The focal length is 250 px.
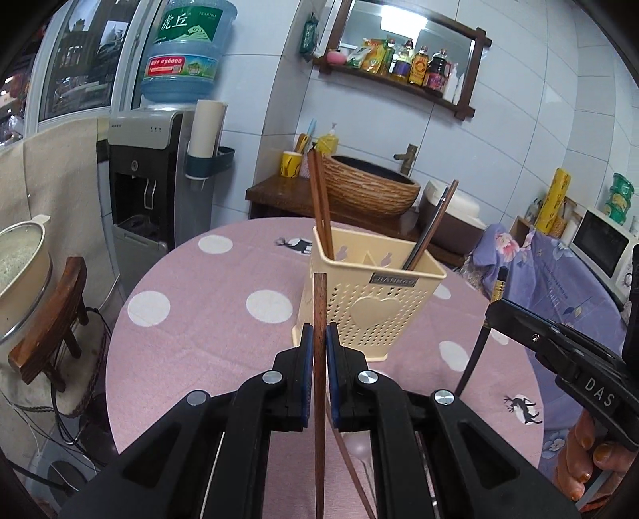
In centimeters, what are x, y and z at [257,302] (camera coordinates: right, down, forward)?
(-9.4, 5.2, 35.6)

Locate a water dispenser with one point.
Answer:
(147, 188)

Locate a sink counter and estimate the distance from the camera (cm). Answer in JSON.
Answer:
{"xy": [371, 192], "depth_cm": 73.2}

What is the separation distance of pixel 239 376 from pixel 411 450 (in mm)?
247

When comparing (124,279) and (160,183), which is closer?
(160,183)

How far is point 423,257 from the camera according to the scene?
28.1 centimetres

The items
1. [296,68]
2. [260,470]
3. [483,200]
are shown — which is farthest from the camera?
[483,200]

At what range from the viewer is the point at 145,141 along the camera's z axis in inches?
19.03

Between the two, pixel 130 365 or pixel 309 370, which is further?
pixel 130 365

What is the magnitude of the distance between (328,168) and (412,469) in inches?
33.04

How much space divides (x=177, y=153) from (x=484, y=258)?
101.8 centimetres

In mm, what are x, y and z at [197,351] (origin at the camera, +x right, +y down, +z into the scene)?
(-149, 101, 258)

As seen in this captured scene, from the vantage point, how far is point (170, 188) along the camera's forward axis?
583 millimetres

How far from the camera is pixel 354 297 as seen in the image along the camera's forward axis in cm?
23.3

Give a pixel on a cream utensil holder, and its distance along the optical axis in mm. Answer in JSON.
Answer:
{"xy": [373, 304], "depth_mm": 242}

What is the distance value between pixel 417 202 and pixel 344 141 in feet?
1.457

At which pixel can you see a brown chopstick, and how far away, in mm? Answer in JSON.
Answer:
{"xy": [319, 304], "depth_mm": 132}

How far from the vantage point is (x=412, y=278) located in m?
0.229

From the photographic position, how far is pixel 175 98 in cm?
50.4

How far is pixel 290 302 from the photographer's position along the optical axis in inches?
14.77

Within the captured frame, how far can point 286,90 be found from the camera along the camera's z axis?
731 mm
